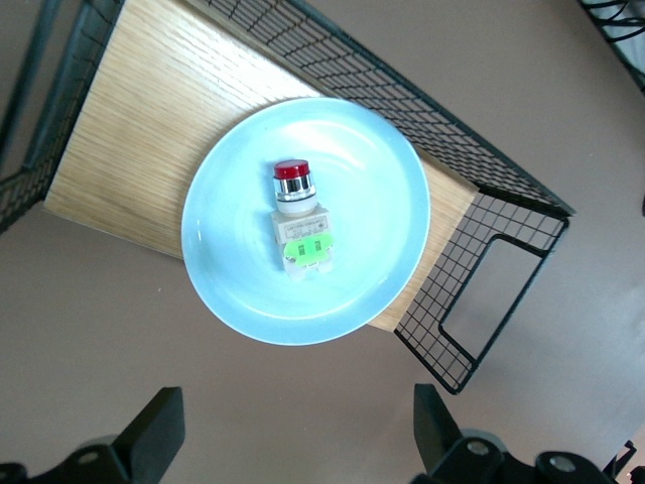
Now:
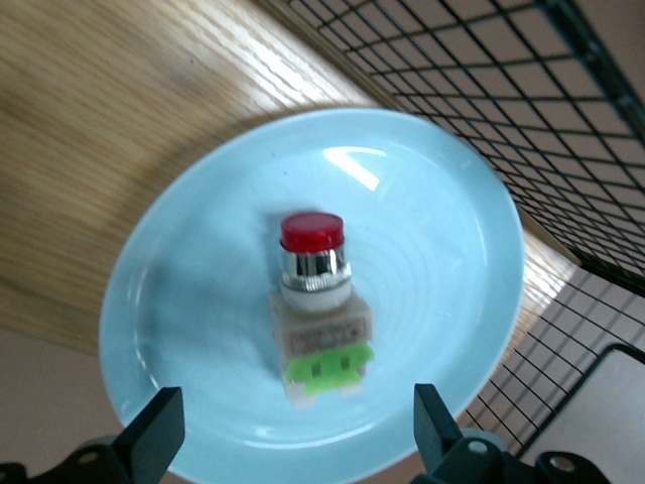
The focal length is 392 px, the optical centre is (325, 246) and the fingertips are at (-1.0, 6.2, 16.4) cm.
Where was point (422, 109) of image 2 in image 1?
[349, 95]
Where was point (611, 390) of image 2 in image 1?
[493, 263]
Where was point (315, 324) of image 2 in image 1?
[298, 220]
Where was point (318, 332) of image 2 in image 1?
[300, 225]
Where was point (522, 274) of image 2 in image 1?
[428, 192]
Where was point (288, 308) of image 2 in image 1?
[281, 214]
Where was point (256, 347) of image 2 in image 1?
[266, 248]
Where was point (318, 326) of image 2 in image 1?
[299, 221]
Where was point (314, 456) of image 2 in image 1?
[310, 325]
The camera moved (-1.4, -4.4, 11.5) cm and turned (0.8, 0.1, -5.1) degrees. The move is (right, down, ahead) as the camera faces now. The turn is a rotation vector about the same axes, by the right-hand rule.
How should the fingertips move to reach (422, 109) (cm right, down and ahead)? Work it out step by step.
Same point in image 1: (349, 95)
Lens distortion: small
Without the rotation = (349, 95) rotated by (-0.8, -0.1, 5.1) degrees = (361, 104)
Parallax in x = 361 − 422 = -61 px
Pixels from centre = 361 − 325 = 36 px
Depth = (focal length × move right − pixels from centre × move ahead) ÷ parallax = (392 × (-1.4) − 36 × 11.5) ÷ (-61) = (-548.8 − 414) ÷ (-61) = -962.8 ÷ (-61) = 15.8 cm
Right of the camera = (x − centre x) × depth ÷ focal length = (422 − 325) × 15.8 ÷ 392 = 3.9 cm
Down from the camera = (y − centre y) × depth ÷ focal length = (109 − 246) × 15.8 ÷ 392 = -5.5 cm
Offset = (right, down, depth) − fingertips = (3.9, -5.5, 15.8) − (-1.0, 6.2, 16.4) = (4.9, -11.7, -0.6) cm
Is that point where the fingertips would close? no
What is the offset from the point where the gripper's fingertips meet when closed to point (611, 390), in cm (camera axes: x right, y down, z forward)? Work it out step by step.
Same point in image 1: (493, 263)
Lens distortion: small
Without the rotation = (493, 263) rotated by (-0.8, -0.1, 5.1) degrees = (490, 283)
Parallax in x = 490 − 611 = -121 px
Pixels from centre = 490 − 325 = 165 px
Depth = (focal length × move right − pixels from centre × move ahead) ÷ parallax = (392 × (-1.4) − 165 × 11.5) ÷ (-121) = (-548.8 − 1897.5) ÷ (-121) = -2446.3 ÷ (-121) = 20.2 cm
Right of the camera ≈ 14.9 cm
Down from the camera ≈ 7.5 cm
Offset = (right, down, depth) − fingertips = (14.9, 7.5, 20.2) − (-1.0, 6.2, 16.4) = (15.9, 1.3, 3.8) cm
Is that point where the fingertips would close? no
